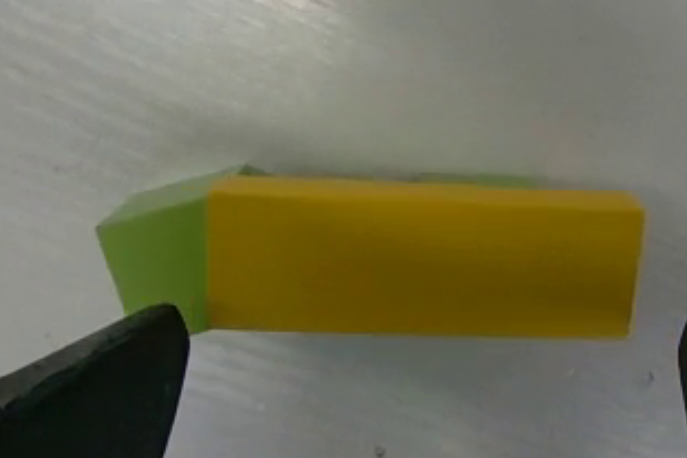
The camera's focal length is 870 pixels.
1. If a finger tracing straight across the picture must touch the yellow bar at column 312, row 253 before the green block at column 155, row 235, does it start from the left or right?
A: right
B: left
A
2. Seen from the camera, does reaching the yellow bar at column 312, row 253 from its left put the hand between the green block at column 155, row 235 and the yellow bar at column 312, row 253?
A: no
B: yes
B
